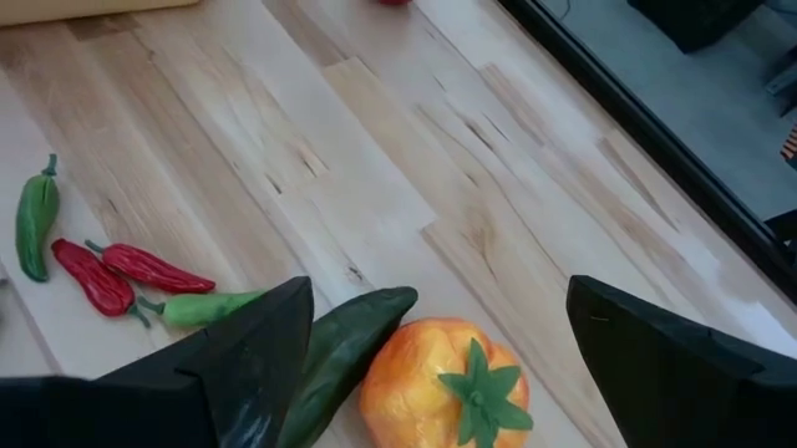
After rotating this photo by 360 degrees, is the small red chillies seen at (x=101, y=280) to the left or right of the orange-yellow pepper seen at (x=455, y=382)?
=> Left.
If a tool must reach the small red chillies seen at (x=101, y=280) from the side facing the green cucumber seen at (x=345, y=355), is that left or right, from the camera's view?
=> Right.
Which of the green cucumber seen at (x=345, y=355) or the small red chillies seen at (x=101, y=280) leaves more empty space between itself and the bottom of the image?
=> The small red chillies.
Would a line sliding down from the top of the photo reach the orange-yellow pepper seen at (x=455, y=382) before the small red chillies seen at (x=101, y=280)?
=> No.
